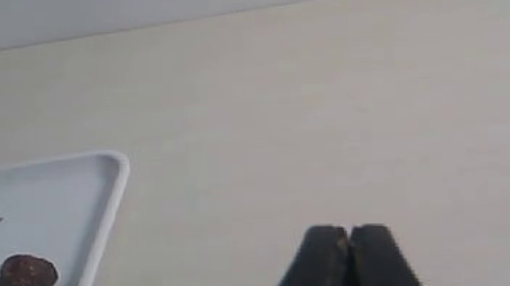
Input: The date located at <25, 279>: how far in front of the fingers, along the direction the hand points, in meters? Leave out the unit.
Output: 0.223
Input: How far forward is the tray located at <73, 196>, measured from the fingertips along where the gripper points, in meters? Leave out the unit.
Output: 0.313
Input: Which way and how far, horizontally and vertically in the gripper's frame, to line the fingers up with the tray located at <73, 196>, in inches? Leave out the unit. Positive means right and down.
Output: -6.8, 6.5
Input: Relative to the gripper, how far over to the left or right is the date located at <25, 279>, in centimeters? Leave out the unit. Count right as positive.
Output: -16.6
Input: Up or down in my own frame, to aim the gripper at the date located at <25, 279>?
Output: down
